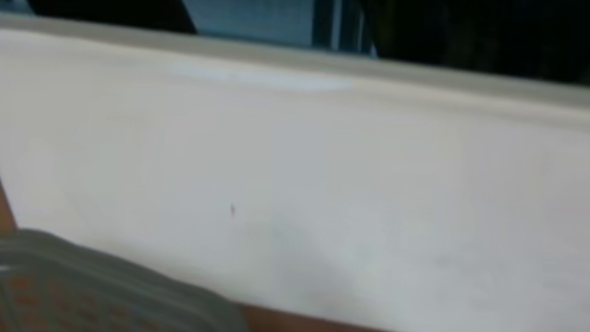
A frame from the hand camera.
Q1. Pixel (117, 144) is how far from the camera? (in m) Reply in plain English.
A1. 0.726 m or so.

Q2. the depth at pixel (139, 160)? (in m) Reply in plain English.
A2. 0.730 m or so.

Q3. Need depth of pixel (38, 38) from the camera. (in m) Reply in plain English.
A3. 0.681 m from the camera.

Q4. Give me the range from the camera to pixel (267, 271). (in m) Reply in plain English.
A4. The depth is 0.775 m.

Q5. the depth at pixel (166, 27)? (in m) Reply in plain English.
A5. Its depth is about 0.691 m.

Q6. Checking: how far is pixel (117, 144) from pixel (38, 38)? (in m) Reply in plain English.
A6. roughly 0.151 m

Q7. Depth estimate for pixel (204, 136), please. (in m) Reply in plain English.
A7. The depth is 0.684 m.

